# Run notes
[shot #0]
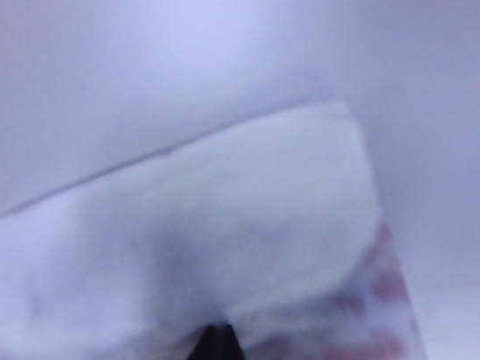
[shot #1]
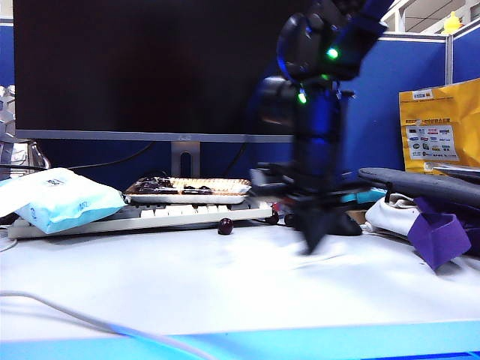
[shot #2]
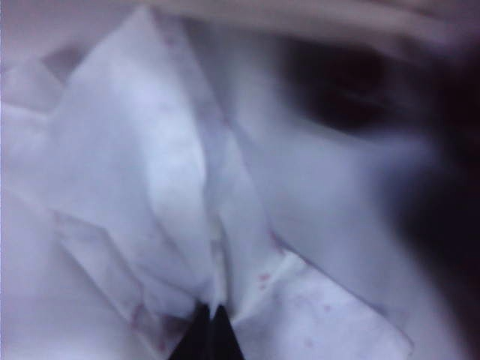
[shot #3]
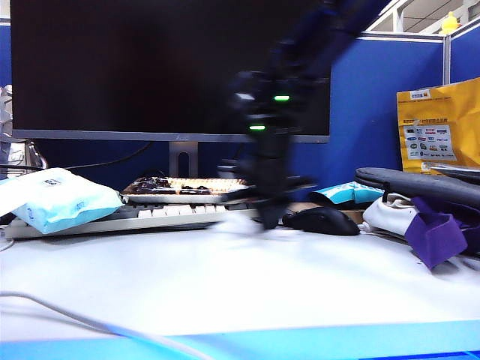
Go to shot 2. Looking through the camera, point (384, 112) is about 10.9 centimetres away.
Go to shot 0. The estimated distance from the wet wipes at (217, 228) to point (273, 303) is 2.5 centimetres.
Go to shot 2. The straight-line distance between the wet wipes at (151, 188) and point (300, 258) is 5.3 centimetres.
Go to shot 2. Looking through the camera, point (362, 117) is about 10.8 centimetres away.
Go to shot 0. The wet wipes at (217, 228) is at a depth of 10.3 centimetres.
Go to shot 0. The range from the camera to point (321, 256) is 10.5 centimetres.
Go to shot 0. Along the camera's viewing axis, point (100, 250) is 10.5 centimetres out.
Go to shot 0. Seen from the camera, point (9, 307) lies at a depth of 10.7 centimetres.
